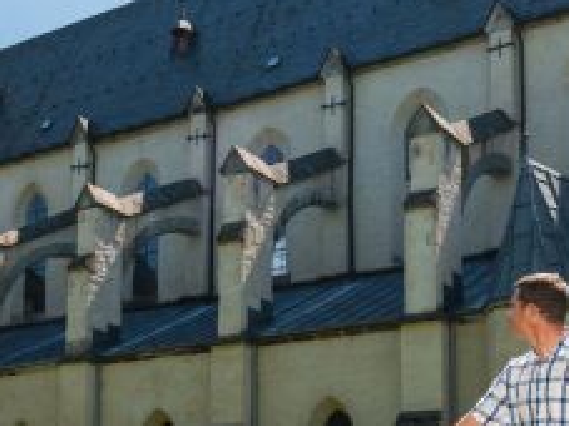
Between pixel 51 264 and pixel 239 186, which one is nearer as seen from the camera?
pixel 239 186

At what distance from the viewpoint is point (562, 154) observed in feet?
85.8

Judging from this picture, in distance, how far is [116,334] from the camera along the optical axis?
2775 centimetres

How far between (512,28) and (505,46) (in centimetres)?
35

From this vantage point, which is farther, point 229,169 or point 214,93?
point 214,93

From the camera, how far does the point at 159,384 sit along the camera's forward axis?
25957 millimetres

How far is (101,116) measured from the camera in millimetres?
34692

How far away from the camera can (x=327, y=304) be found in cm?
2539

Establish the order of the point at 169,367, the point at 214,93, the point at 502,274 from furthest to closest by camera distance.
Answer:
the point at 214,93
the point at 169,367
the point at 502,274

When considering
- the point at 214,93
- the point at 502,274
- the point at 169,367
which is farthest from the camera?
the point at 214,93

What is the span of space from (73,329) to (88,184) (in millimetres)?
4550

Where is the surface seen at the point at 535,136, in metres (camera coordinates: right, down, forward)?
(4.51, -1.38, 26.54)

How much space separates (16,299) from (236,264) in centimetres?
1132

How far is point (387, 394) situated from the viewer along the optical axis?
2292cm

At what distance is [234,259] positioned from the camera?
2470 centimetres

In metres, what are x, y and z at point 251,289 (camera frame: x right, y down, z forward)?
(-0.58, 1.34, 25.05)

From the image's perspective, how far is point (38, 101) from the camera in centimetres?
3764

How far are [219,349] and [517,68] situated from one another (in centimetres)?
769

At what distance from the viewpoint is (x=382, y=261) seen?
91.2 feet

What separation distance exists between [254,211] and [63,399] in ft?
17.7

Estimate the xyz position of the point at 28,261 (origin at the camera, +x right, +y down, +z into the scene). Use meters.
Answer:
(-5.41, 1.03, 29.88)

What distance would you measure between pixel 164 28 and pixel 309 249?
9.82 meters

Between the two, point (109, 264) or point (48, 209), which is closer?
point (109, 264)
